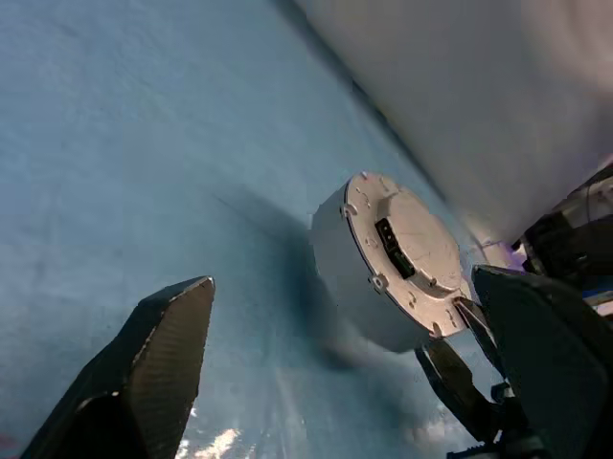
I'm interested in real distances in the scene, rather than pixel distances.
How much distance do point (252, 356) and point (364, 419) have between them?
0.308 ft

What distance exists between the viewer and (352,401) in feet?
0.717

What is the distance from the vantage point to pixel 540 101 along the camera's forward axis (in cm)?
49.3

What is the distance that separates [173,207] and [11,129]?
0.065m

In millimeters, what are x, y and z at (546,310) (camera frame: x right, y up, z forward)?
(46, -15, 71)

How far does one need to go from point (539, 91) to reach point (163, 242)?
1.702 ft

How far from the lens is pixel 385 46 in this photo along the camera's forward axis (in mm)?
474

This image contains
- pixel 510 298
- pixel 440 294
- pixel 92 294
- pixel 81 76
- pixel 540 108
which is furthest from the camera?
pixel 540 108

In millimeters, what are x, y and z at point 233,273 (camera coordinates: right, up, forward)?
(-36, -21, 184)

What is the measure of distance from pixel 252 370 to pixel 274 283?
0.053m

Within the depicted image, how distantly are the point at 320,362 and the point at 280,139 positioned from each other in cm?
17.6

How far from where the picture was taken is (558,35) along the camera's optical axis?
428 mm

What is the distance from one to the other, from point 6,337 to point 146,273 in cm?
5.0

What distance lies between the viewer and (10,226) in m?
0.111

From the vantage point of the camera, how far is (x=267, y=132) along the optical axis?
0.289 m

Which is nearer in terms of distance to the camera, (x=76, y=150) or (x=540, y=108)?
(x=76, y=150)

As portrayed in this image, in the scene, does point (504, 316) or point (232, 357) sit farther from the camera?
point (232, 357)

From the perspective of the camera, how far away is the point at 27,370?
9.9 cm

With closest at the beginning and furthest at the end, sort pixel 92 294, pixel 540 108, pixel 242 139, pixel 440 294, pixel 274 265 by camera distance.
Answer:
pixel 92 294 → pixel 440 294 → pixel 274 265 → pixel 242 139 → pixel 540 108

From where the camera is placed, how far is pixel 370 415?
226mm

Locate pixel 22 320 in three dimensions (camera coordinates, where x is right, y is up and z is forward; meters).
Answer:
(-0.079, -0.025, 0.103)

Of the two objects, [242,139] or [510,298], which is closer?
[510,298]

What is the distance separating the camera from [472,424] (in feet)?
0.722
